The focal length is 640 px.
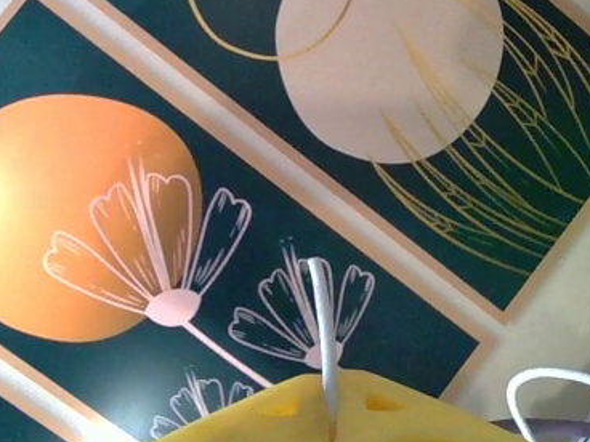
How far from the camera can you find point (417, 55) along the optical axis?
2.224 feet

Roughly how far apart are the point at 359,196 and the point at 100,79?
0.300m

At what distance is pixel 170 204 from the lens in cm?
67.2

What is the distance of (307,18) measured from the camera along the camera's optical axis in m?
0.664

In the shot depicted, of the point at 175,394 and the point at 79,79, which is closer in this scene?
the point at 79,79

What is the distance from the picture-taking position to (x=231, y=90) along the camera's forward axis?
66.6 cm

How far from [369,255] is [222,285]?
0.533 ft

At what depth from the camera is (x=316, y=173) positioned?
0.682 meters

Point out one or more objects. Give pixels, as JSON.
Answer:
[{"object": "thin white strand", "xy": [324, 327]}]

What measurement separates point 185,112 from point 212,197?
9.4cm

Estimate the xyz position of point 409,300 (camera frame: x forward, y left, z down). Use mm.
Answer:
(705, -127, 87)

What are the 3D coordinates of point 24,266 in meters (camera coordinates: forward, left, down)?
(0.665, 0.278, 0.046)

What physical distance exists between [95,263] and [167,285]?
0.255 ft

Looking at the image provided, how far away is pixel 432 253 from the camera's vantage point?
0.702 metres

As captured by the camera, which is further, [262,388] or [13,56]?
[262,388]

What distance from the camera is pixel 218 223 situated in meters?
0.679

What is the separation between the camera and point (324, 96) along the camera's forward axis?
675 mm
